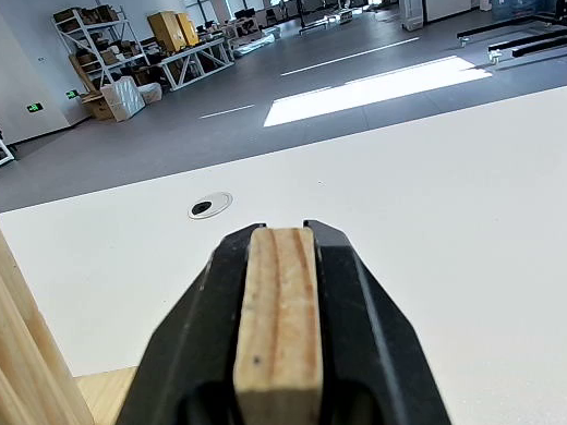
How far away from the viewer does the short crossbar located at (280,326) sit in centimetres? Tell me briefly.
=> Estimated at 6.4cm.
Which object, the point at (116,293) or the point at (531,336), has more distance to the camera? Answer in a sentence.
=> The point at (116,293) sits farther back.
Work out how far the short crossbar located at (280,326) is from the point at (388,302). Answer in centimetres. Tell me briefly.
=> roughly 2.2cm
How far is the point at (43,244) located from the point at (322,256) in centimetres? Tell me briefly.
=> About 53.1cm apart.
